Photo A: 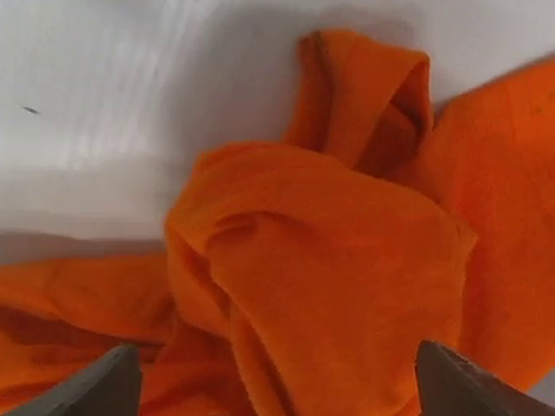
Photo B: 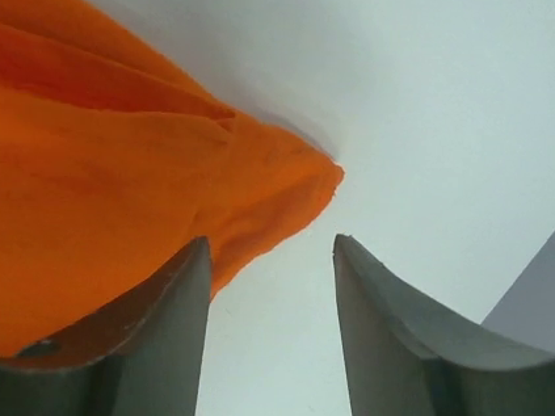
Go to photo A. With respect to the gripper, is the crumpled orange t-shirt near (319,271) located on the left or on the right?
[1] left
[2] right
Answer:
[2] right
